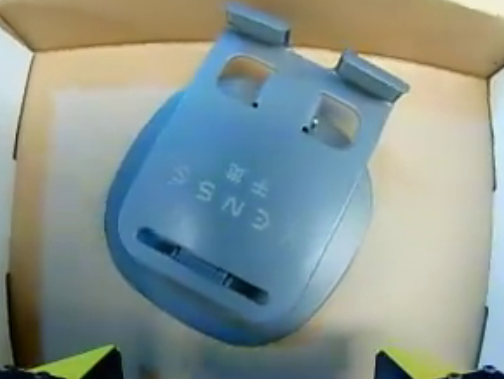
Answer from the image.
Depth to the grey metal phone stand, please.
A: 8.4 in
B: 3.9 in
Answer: B
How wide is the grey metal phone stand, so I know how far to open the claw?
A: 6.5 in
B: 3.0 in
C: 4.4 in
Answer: B
